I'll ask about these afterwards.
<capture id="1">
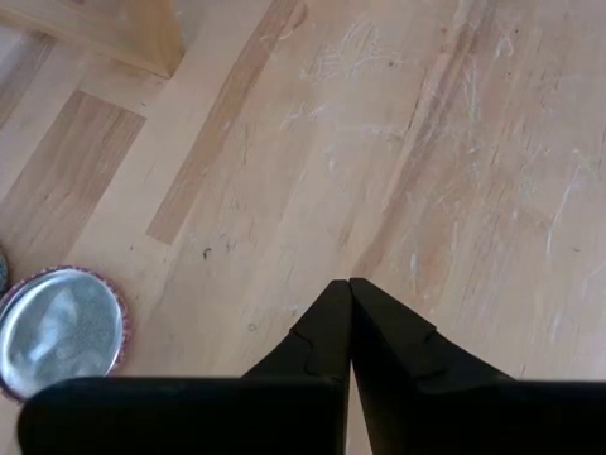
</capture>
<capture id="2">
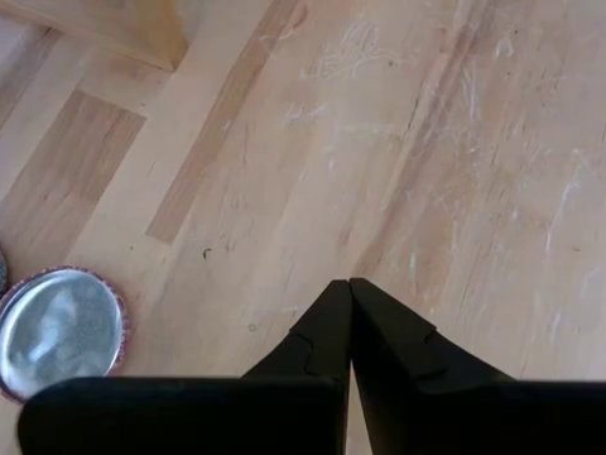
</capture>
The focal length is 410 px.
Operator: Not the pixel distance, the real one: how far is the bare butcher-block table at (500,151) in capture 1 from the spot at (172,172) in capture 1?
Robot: 17.6 centimetres.
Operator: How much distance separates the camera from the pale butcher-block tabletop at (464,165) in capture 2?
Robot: 22.0 centimetres.
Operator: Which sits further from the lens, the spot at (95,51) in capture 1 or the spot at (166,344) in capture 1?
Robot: The spot at (95,51) in capture 1.
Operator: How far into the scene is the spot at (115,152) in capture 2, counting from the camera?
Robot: 21.2 centimetres.
